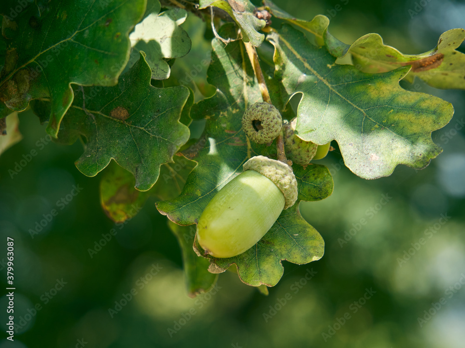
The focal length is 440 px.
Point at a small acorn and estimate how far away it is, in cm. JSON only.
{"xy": [247, 208], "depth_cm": 9.8}
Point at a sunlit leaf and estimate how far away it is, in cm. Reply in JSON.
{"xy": [229, 164], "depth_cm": 11.8}
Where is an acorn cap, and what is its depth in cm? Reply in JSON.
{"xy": [276, 176], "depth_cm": 10.6}
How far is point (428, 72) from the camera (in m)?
0.13
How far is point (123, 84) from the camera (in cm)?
11.2
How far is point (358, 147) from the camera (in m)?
0.11
